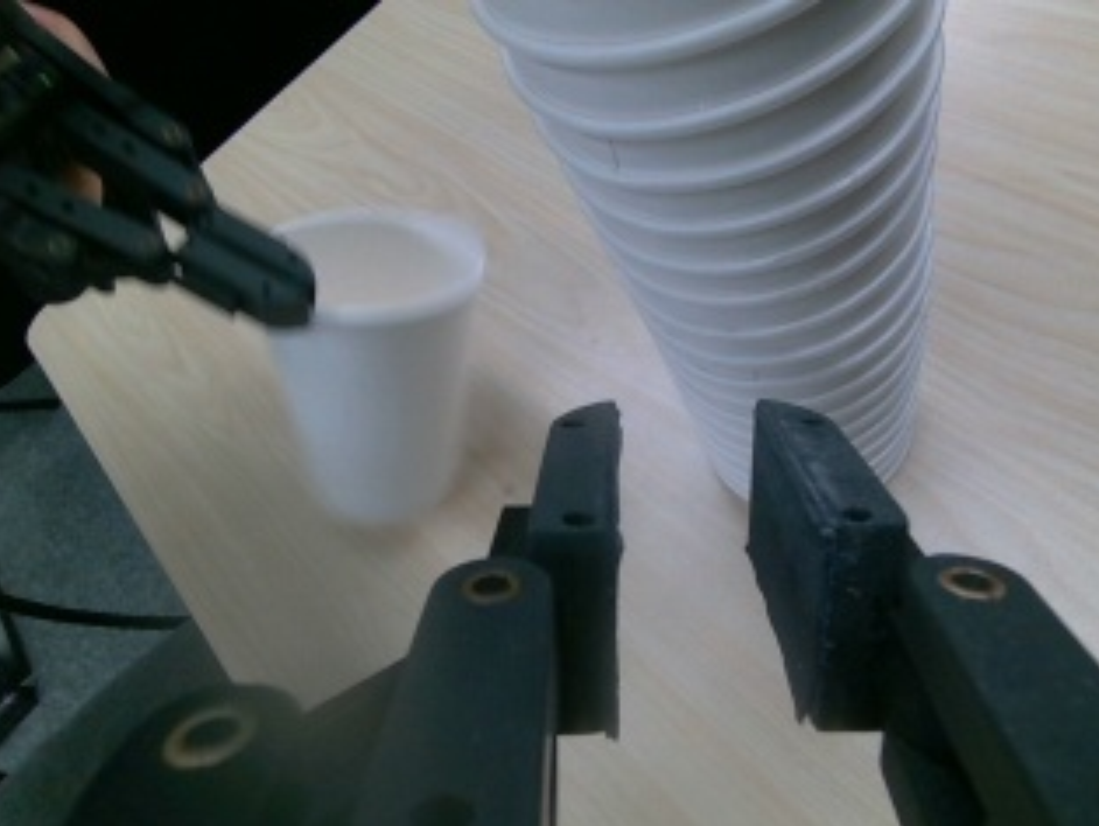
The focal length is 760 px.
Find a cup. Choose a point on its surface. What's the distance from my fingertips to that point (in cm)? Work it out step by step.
Where the fingertips would meet: pixel (678, 463), depth ≈ 11.2 cm
Cup: pixel (369, 365), depth ≈ 27.3 cm
Ahead = object depth - fingertip depth = 27.3 - 11.2 = 16.1 cm
Right of the fingertips ≈ -9.8 cm
Down from the fingertips ≈ -2.6 cm
Straight-line distance = √(ahead² + right² + down²) = √(16.1² + (-9.8)² + (-2.6)²) = 19.0 cm
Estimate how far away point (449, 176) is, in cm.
47.6
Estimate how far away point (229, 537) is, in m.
0.39
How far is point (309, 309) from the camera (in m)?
0.24
